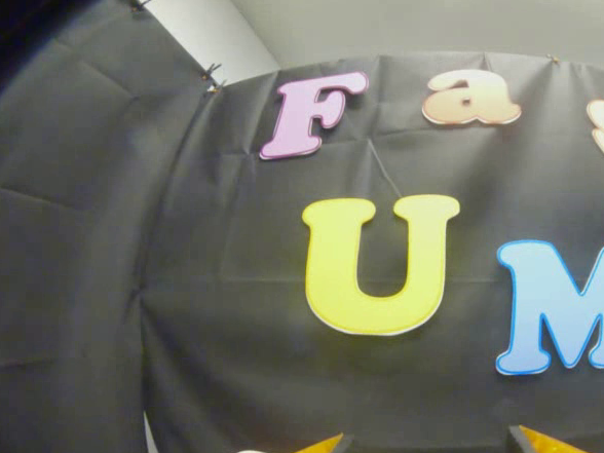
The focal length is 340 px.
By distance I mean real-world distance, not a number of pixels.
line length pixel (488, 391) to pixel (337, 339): 34.3 cm
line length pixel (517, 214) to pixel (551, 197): 9.9 cm
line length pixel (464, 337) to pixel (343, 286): 28.4 cm
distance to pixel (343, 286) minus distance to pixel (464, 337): 13.8 cm
